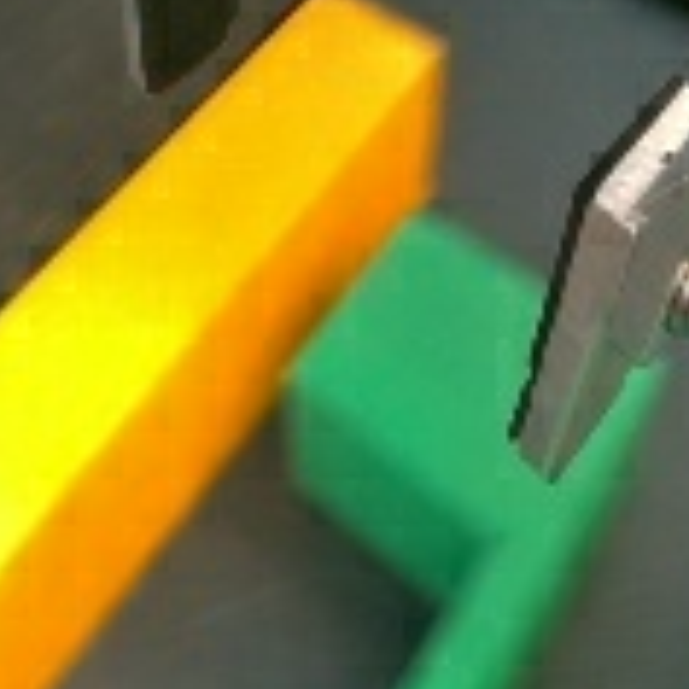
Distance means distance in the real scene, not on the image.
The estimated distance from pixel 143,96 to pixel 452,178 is 88 mm.
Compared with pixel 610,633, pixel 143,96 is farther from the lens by 65 mm.
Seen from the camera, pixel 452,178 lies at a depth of 259 mm.
